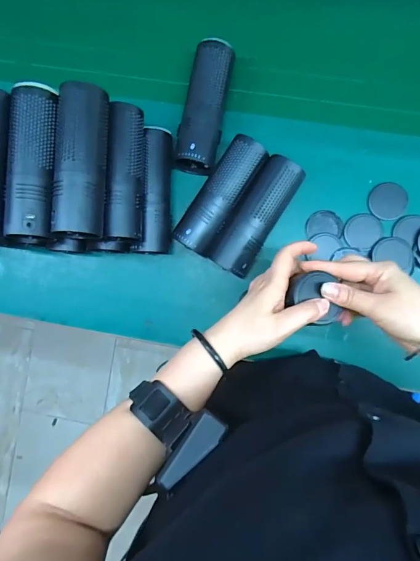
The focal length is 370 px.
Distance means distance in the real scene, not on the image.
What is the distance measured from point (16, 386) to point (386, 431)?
1.372m

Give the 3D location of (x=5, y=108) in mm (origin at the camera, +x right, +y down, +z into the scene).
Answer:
(-230, -192, 414)

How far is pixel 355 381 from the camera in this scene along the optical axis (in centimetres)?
36.0

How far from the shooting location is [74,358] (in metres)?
1.300

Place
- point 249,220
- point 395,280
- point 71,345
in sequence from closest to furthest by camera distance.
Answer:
point 395,280, point 249,220, point 71,345

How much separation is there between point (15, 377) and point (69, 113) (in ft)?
3.899

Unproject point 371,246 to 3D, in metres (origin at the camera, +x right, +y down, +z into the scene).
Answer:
(0.221, -0.046, 0.505)

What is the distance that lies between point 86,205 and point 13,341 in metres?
1.115

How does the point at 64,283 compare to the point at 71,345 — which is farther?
the point at 71,345

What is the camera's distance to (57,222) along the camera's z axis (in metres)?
0.397

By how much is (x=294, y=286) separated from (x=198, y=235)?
0.162 metres

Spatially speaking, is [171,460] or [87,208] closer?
[171,460]

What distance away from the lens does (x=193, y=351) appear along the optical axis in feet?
1.131

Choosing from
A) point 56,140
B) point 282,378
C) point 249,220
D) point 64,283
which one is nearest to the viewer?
point 282,378

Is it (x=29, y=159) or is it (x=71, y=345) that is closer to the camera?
(x=29, y=159)

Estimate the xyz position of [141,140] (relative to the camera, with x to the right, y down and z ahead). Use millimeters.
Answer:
(-88, -180, 477)

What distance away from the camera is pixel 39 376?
1308 millimetres

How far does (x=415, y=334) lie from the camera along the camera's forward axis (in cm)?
32.2

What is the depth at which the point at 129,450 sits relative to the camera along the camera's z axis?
11.91 inches

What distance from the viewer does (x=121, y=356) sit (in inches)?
51.05

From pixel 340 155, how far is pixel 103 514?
500 mm

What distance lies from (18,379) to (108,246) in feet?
3.475

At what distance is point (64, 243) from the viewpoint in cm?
50.4
